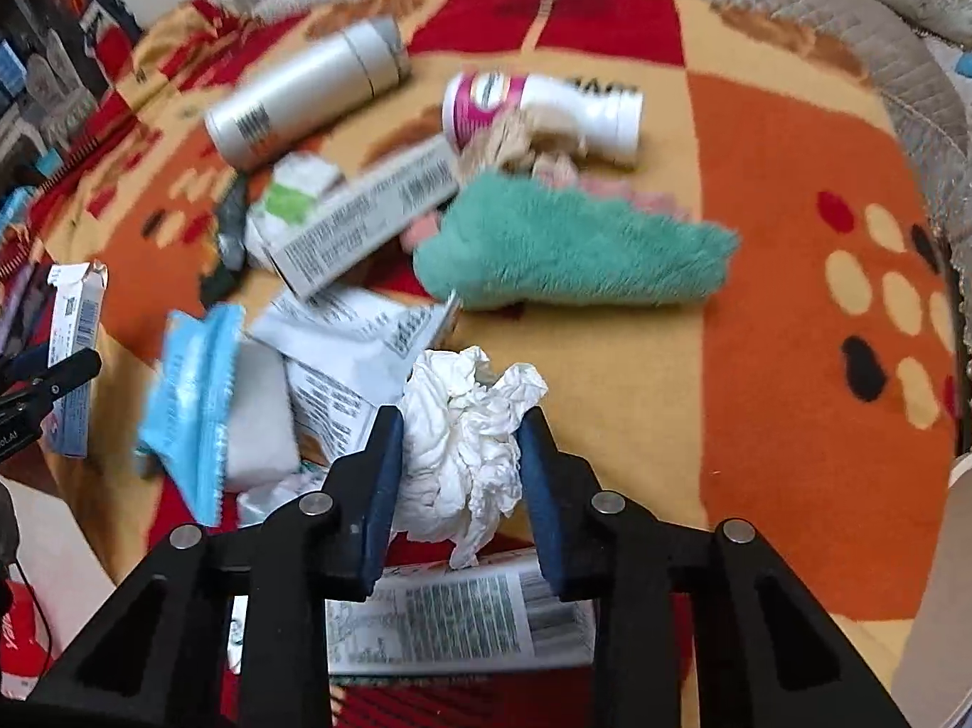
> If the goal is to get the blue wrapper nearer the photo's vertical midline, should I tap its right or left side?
left
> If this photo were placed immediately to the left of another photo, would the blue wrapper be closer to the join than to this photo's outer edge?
no
